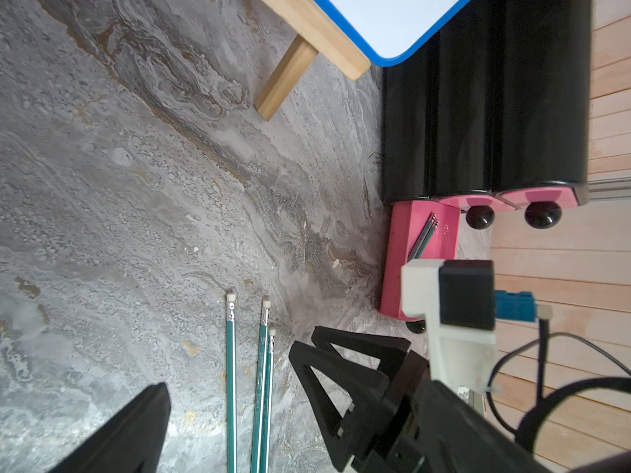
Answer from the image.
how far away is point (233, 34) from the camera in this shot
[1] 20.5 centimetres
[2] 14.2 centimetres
[1] 20.5 centimetres
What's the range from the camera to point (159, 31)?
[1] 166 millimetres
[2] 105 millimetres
[1] 166 millimetres
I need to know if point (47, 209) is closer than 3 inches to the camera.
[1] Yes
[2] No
[2] No
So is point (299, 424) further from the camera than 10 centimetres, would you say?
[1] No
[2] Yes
[2] Yes
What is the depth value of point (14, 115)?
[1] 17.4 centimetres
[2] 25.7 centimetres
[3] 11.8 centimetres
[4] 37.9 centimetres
[3] 11.8 centimetres
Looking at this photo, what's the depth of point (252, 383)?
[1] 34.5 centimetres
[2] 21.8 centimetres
[2] 21.8 centimetres
